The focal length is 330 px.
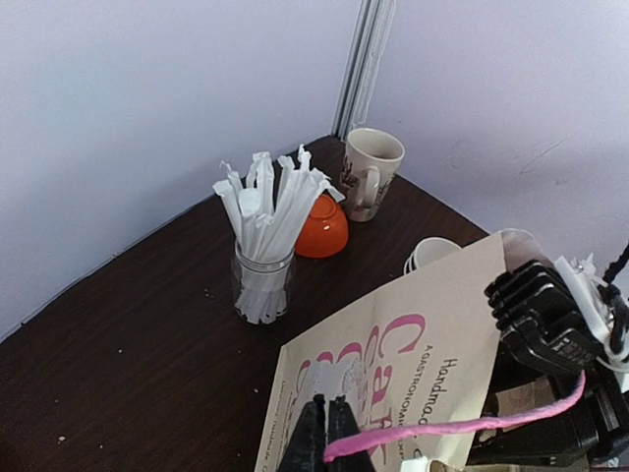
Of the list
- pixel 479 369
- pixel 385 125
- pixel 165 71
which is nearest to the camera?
pixel 479 369

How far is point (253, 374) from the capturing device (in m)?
0.367

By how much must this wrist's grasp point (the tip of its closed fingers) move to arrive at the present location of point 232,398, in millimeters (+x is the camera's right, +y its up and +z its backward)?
(-106, -123, -248)

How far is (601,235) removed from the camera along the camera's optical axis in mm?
499

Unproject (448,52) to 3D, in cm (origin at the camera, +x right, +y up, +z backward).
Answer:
(23.9, 37.0, -53.0)

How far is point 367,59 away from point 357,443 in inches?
28.37

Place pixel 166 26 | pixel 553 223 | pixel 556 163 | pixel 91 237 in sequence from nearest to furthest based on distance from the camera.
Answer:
pixel 166 26, pixel 91 237, pixel 556 163, pixel 553 223

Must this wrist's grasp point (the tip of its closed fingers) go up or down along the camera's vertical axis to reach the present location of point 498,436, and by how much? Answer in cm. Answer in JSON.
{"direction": "down", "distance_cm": 4.6}

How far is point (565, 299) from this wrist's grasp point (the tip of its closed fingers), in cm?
8.4

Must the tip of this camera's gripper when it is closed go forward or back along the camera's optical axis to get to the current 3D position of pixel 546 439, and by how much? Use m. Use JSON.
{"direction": "forward", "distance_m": 0.019}

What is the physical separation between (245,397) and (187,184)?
13.47 inches

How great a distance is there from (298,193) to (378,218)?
0.318m

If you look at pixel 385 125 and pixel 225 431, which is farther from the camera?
pixel 385 125

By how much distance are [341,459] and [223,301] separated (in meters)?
0.387

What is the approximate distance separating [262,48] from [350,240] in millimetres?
341

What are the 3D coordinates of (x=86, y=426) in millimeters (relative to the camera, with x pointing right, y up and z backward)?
(-273, -207, -273)

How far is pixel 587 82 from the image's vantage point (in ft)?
1.285

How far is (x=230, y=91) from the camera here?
45.9 centimetres

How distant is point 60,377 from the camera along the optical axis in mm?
299

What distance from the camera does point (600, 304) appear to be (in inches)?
3.53

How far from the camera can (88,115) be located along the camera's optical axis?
0.297 m

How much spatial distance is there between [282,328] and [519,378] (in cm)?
29.9

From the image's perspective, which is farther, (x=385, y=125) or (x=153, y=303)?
(x=385, y=125)

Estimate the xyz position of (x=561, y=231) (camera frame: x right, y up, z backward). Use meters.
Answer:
(0.486, 0.029, -0.557)

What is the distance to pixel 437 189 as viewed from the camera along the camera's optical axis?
710 millimetres

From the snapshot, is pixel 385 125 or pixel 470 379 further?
pixel 385 125

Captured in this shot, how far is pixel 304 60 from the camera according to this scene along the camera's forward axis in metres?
0.540
